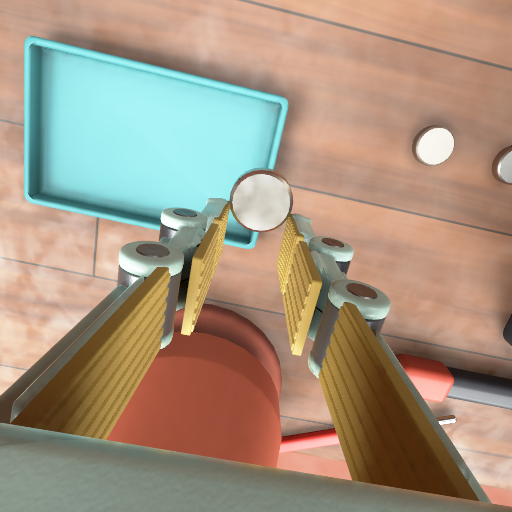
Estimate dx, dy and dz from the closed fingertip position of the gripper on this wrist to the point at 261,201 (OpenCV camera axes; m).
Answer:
(0.004, -0.025, 0.009)

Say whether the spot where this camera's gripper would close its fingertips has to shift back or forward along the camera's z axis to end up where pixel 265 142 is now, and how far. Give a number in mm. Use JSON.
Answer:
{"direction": "forward", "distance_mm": 147}

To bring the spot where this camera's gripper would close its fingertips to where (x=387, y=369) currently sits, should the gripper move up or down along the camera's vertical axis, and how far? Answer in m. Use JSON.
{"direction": "down", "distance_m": 0.032}

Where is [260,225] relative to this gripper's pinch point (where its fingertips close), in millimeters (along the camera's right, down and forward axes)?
(4, -12, 14)

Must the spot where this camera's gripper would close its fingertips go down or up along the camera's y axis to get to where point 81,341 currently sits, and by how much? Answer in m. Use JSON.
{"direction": "down", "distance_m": 0.022}

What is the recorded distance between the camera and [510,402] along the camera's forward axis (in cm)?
42.1

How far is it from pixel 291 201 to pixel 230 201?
34mm

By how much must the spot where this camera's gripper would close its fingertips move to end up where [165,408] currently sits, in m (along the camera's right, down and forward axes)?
(-0.068, 0.121, 0.088)

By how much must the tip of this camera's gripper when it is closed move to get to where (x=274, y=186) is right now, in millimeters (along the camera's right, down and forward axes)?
(11, -33, 6)

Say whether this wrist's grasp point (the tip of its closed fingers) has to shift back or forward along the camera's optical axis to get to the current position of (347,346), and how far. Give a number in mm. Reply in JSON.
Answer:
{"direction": "back", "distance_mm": 88}

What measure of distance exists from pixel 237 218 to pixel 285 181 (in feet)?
0.11

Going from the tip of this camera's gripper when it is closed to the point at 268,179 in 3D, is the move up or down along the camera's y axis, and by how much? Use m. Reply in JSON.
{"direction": "up", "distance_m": 0.037}

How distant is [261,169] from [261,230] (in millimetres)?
34

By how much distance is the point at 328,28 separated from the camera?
31.9 cm

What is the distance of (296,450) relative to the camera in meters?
0.47

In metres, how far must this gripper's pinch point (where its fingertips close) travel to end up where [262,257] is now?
0.19

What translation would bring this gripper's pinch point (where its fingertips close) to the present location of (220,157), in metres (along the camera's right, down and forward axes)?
(-0.032, -0.087, 0.152)

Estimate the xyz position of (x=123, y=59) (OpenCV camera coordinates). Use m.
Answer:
(-0.108, -0.160, 0.307)

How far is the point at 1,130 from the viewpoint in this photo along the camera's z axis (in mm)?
351

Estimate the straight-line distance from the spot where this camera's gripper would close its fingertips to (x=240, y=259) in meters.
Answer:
0.20
